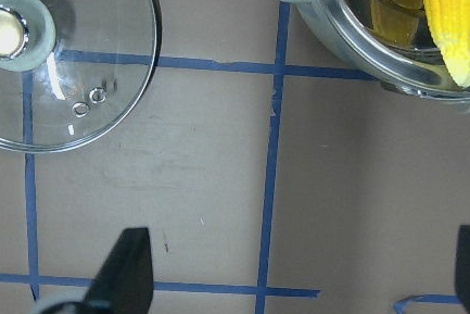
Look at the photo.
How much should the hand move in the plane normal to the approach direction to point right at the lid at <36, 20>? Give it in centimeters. You'd move 21.2 centimeters to the left and 6.3 centimeters up.
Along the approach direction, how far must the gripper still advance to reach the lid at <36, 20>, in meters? Approx. 0.284 meters.
